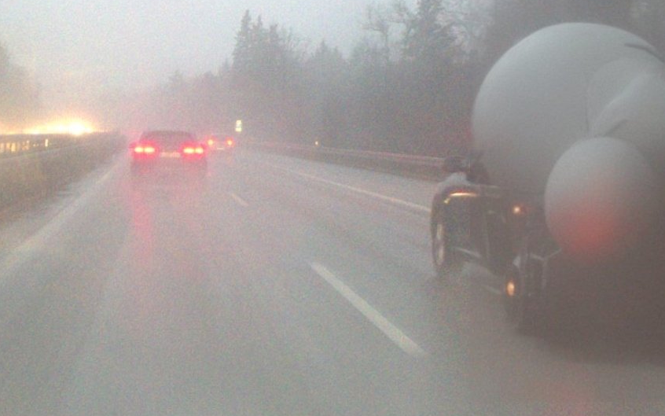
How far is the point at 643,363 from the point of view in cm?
941

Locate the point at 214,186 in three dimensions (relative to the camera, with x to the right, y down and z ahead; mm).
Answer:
(-2746, -465, 29503)

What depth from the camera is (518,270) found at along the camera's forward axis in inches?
372

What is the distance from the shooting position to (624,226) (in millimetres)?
9601

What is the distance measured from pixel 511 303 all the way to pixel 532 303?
16cm

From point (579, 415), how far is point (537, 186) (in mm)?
1601

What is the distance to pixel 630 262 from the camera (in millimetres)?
9513

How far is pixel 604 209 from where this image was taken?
964 cm

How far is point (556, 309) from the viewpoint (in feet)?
33.5

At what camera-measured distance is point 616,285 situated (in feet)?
31.4

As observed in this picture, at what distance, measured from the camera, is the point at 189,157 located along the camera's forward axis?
1162 inches

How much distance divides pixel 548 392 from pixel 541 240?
106 centimetres

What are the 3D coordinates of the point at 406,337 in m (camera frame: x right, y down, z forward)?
(0.56, 0.94, 9.90)

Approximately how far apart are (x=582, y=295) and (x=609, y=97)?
4.60ft

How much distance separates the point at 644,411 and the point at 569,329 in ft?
2.42

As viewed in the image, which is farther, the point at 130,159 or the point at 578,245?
the point at 130,159

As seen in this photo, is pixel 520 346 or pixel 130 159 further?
pixel 130 159

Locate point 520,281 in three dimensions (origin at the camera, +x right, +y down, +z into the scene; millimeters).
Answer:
(1395, 521, 9732)

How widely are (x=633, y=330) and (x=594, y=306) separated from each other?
333mm

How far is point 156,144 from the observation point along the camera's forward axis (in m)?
29.3
